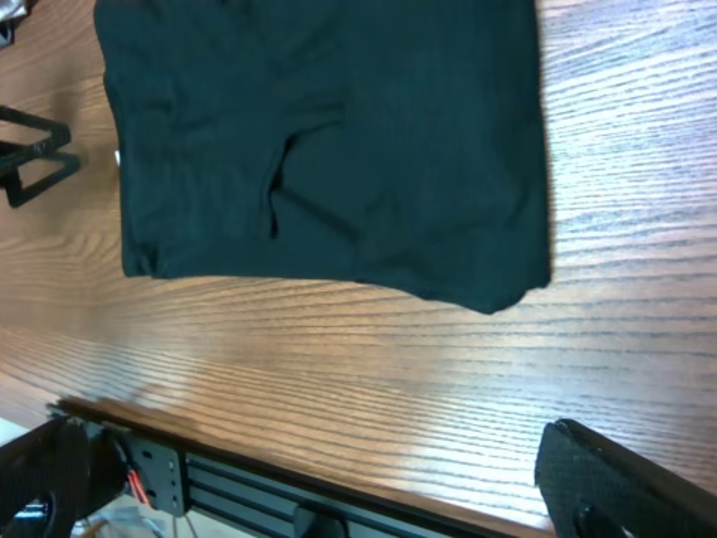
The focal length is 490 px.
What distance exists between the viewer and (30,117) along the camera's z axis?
1.216 feet

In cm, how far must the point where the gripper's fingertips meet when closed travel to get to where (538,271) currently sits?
22.5

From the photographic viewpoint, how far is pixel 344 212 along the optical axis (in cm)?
34.2

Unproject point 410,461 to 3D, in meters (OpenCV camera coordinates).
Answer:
(0.036, 0.137, 0.351)

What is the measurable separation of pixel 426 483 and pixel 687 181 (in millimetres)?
244

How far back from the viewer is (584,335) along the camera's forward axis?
0.940 ft

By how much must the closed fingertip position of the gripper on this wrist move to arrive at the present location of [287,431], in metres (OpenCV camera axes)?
(-0.051, 0.101, 0.308)

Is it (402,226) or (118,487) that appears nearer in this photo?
(402,226)

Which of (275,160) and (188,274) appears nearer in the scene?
(275,160)

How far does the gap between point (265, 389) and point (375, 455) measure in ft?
0.356

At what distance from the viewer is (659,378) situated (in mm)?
272

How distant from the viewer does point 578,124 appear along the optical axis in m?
0.275

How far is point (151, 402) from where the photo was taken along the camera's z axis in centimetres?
48.8

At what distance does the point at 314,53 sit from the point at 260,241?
143 millimetres

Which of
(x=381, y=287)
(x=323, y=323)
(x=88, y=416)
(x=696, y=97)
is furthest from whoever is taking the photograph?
(x=88, y=416)

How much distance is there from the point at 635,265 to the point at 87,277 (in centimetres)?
51.2

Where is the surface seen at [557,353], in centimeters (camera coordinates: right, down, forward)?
(11.6, 4.9, 29.5)

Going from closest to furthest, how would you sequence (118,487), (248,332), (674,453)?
(674,453)
(248,332)
(118,487)

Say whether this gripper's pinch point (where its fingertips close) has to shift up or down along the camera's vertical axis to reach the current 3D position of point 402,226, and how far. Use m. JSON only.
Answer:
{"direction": "up", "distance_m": 0.062}

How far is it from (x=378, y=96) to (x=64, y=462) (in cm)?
27.9

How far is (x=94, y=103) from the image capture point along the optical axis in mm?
471

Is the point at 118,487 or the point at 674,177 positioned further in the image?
the point at 118,487

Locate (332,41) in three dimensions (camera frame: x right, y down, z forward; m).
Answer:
(-0.018, -0.154, 0.325)

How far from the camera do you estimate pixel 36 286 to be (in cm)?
57.2

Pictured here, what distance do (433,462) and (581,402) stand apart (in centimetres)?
10.7

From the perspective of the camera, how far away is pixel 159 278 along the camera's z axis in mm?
445

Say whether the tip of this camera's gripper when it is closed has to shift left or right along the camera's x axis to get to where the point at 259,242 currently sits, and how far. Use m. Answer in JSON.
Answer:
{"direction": "left", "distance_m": 0.069}
